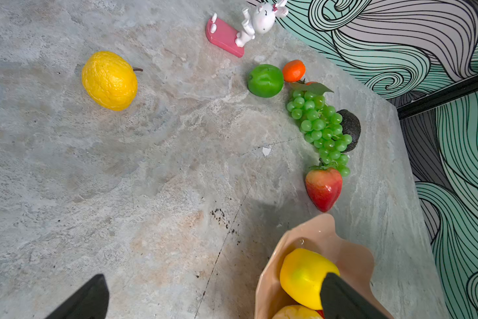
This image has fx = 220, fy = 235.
Input: A speaker who always confuses left and right asks for 'the right one' of the yellow fruit @ (108,77) and the small orange @ (294,70) in this picture. Which do they actually want, the small orange @ (294,70) or the yellow fruit @ (108,77)?
Output: The yellow fruit
Input: If two balls were rolled at equal speed straight from the camera, one to the small orange @ (294,70) and one to the yellow fruit @ (108,77), which object would be hit first, the small orange @ (294,70) or the yellow fruit @ (108,77)?
Output: The yellow fruit
Input: Turn this picture through a full turn: is the yellow fruit @ (108,77) then on the left or right of it?
Output: Left
Input: A rangefinder aimed at the yellow fruit @ (108,77) accidentally measured the small orange @ (294,70) instead. Is the resulting reading for the yellow fruit @ (108,77) too high or too low?
Output: Too high
Input: To nudge the small orange @ (294,70) with the gripper, which way should the gripper head, right or left, from the camera's view?
Output: Right
